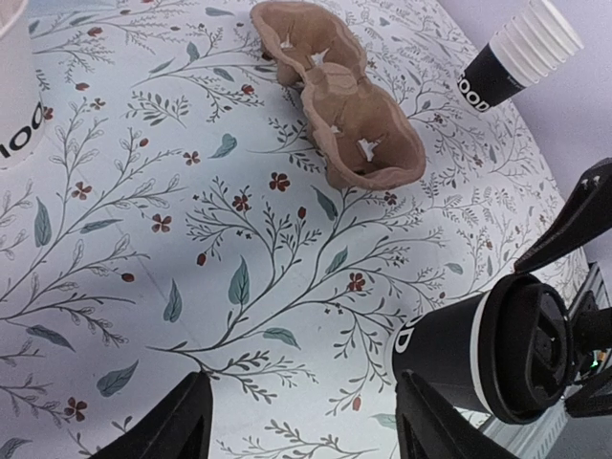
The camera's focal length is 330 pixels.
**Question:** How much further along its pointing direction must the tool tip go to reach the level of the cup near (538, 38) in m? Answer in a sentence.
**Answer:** The approach-axis offset between the TCP and the cup near (538, 38) is 0.276 meters.

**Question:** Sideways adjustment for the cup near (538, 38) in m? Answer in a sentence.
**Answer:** Compared with the fingertips, the cup near (538, 38) sits off to the side by 0.275 meters to the right.

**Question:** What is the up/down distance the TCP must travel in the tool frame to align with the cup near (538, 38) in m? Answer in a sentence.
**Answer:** In the tool frame, the up-or-down offset from the tool line to the cup near (538, 38) is 0.168 meters up.

